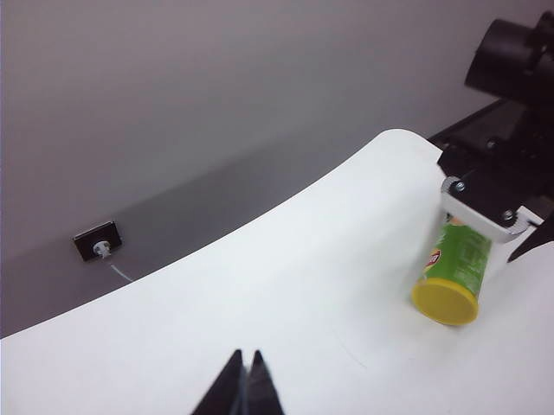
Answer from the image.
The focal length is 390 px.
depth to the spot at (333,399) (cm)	40.6
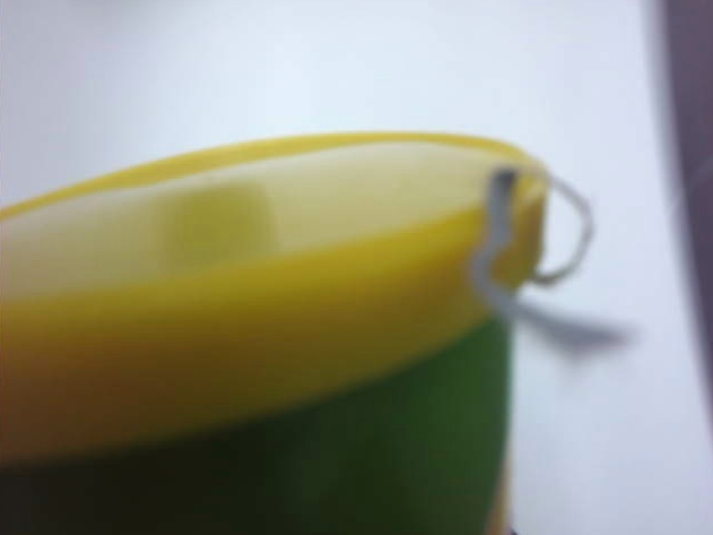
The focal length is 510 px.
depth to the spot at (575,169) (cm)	25.2
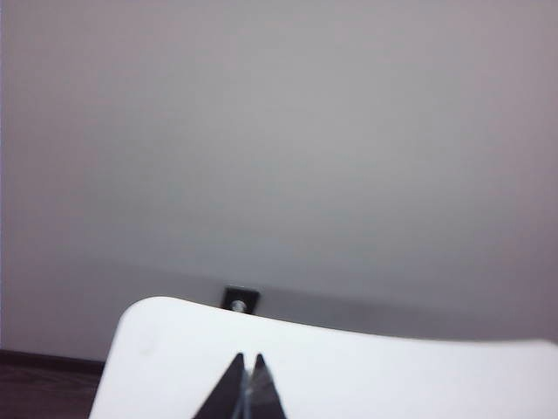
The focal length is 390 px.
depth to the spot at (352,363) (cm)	52.7
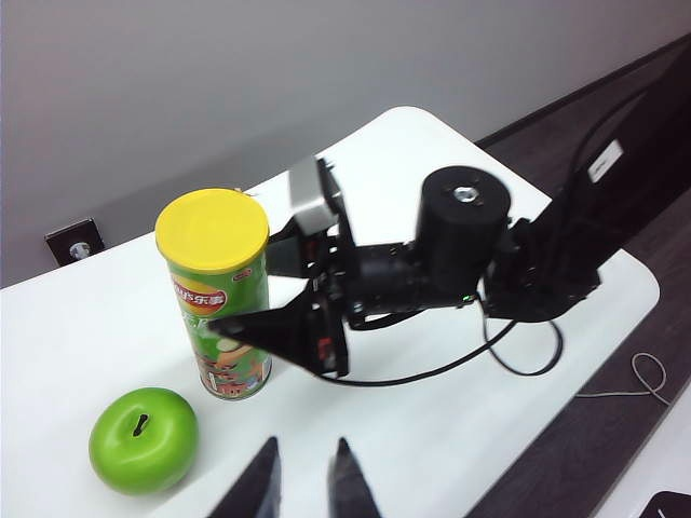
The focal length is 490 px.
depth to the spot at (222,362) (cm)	40.3
